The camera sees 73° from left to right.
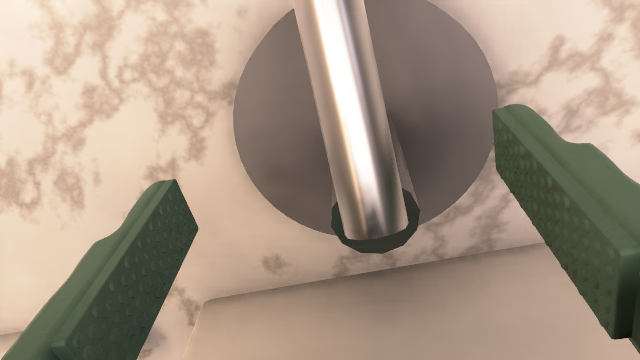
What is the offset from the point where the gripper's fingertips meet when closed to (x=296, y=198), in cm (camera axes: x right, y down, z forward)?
(-1.5, 1.0, 5.4)

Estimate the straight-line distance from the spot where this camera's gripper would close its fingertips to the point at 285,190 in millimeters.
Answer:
56

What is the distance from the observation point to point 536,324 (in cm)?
19.0

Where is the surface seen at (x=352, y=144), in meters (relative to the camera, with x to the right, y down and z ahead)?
(0.008, -0.009, 0.110)

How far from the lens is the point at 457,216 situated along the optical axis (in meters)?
0.226

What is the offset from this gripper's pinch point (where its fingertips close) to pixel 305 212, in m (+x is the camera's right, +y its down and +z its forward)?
(-0.011, 0.017, 0.058)

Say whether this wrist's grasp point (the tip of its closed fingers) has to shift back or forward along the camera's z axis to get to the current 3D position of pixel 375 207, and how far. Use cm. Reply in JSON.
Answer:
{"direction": "back", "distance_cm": 3.4}

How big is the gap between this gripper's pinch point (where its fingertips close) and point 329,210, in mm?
59

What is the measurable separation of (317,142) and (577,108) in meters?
0.118

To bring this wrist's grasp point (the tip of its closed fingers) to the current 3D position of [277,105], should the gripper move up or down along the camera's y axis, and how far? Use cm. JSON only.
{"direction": "up", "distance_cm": 2.9}

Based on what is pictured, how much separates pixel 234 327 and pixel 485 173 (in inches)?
6.02

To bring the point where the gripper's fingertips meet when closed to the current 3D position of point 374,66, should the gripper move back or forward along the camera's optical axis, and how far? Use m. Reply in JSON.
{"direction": "back", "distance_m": 0.034}

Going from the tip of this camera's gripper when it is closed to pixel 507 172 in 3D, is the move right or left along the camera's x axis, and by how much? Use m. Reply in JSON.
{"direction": "right", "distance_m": 0.052}

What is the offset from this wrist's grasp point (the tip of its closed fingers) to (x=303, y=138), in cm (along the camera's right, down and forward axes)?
(-1.1, -1.6, 3.9)

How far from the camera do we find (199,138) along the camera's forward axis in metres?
0.209

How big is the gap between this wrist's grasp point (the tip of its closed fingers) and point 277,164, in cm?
5.2

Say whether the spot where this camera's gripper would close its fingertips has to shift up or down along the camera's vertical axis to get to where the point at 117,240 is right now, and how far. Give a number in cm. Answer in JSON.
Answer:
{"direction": "down", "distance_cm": 1.8}

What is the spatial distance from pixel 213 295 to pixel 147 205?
13.8 centimetres

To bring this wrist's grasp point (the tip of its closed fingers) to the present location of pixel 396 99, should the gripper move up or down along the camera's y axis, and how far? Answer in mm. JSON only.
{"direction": "up", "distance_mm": 31}

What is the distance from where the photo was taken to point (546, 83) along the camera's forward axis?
0.191 metres
